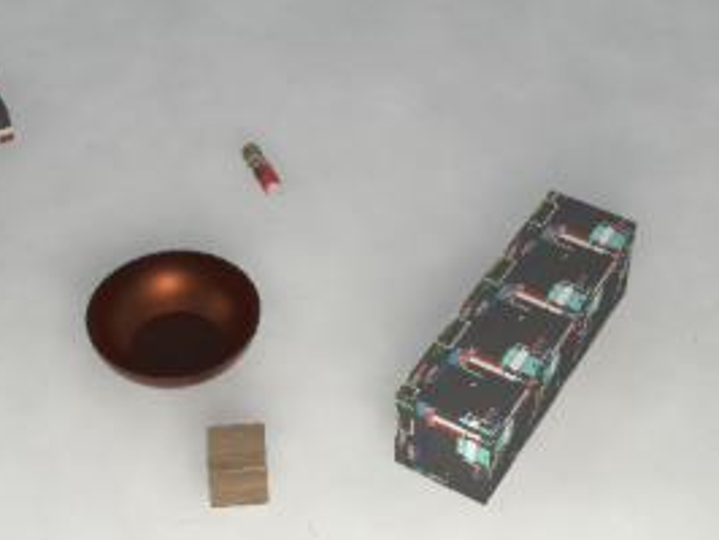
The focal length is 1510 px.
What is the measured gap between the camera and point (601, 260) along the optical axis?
98.6 centimetres

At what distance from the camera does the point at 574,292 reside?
3.167ft

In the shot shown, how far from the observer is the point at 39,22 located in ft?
4.21

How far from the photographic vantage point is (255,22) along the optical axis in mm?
1284

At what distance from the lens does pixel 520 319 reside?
37.34 inches

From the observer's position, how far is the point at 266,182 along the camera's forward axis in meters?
1.12

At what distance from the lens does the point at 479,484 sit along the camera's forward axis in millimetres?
922

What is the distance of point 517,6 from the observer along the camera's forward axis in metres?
1.30

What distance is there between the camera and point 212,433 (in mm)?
927
